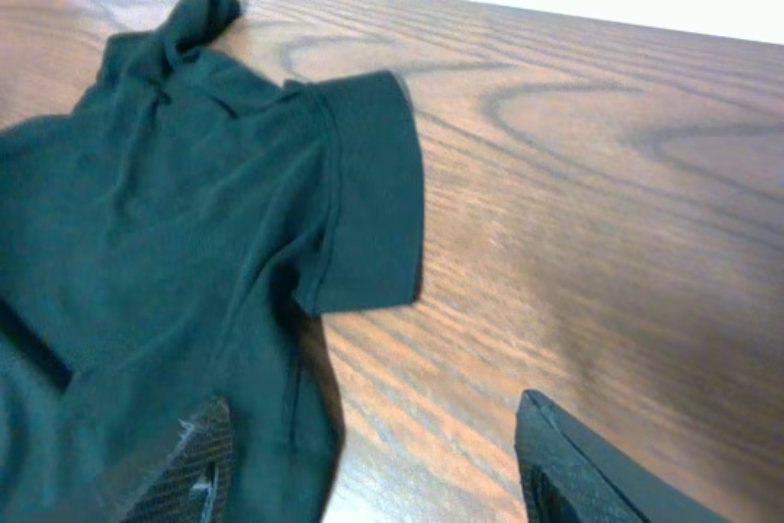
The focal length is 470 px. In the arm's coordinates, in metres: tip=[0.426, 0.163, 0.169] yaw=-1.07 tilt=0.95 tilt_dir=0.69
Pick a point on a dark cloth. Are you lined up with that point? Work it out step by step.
Dark cloth: at (176, 217)
Going straight down, the gripper lands at: (454, 484)
Error right in the image ≈ -0.206 m
Error up in the image ≈ 0.194 m
Image right, in the arm's axes = (cos(yaw), sin(yaw)) = (cos(-1.07), sin(-1.07)) = (0.480, -0.877)
Image up, in the arm's axes = (-sin(yaw), cos(yaw)) = (0.877, 0.480)
Move = error right × image right + error up × image up = -0.206 × (0.480, -0.877) + 0.194 × (0.877, 0.480) = (0.071, 0.274) m
Goal = tip + move = (0.426, 0.163) + (0.071, 0.274) = (0.497, 0.437) m
Length of the move = √(0.071² + 0.274²) = 0.283 m
Lined up (within 0.02 m)? 0.283 ≥ 0.02, so no
